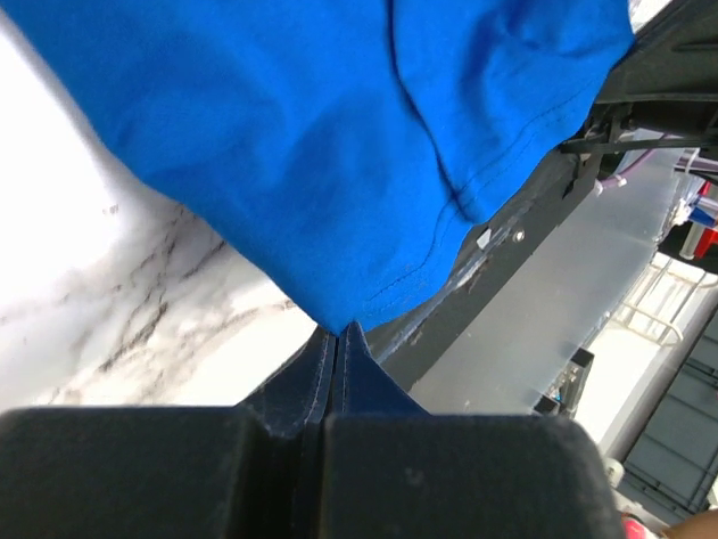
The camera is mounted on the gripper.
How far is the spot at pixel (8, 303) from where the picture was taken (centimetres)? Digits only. 12.3
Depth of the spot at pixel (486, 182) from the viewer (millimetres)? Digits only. 206
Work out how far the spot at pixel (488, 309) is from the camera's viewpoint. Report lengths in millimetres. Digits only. 374
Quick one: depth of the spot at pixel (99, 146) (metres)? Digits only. 0.122
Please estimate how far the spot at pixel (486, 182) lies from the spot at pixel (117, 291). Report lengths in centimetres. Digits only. 15.8
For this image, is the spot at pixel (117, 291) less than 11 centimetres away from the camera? No.
